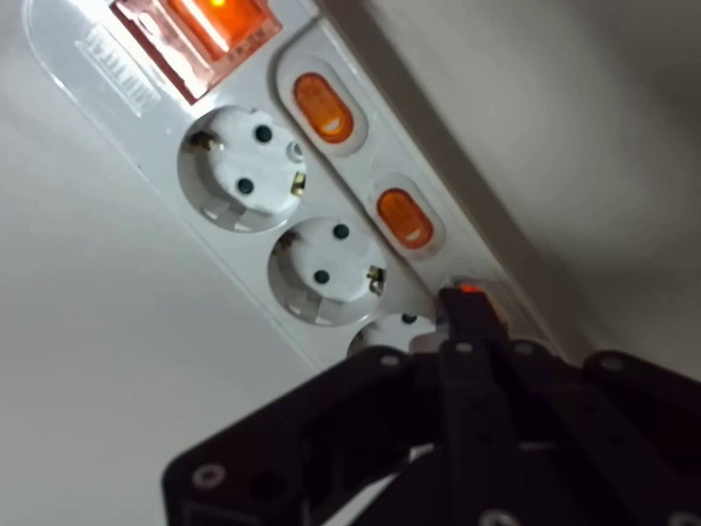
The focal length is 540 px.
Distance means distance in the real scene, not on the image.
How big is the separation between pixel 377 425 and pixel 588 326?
142 millimetres

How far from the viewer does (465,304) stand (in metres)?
0.154

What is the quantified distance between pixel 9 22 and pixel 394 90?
136 millimetres

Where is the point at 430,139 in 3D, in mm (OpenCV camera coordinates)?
(30, -46, 198)

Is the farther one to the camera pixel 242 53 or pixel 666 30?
pixel 666 30

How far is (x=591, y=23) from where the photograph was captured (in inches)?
7.14

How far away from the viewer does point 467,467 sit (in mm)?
79

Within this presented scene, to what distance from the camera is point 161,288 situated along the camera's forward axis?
0.747ft

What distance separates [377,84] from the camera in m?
0.175

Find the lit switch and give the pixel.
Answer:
[470, 289]

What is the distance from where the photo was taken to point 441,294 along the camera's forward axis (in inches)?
6.48

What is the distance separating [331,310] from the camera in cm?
19.7

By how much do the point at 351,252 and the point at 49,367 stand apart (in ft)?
0.502

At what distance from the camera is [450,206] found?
18.2 centimetres

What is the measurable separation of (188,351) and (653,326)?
202 mm

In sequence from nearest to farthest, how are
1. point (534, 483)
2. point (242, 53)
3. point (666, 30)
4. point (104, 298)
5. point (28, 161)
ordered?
point (534, 483) < point (242, 53) < point (666, 30) < point (28, 161) < point (104, 298)

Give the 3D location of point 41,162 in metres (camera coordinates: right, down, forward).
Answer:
(-0.118, -0.038, 0.209)
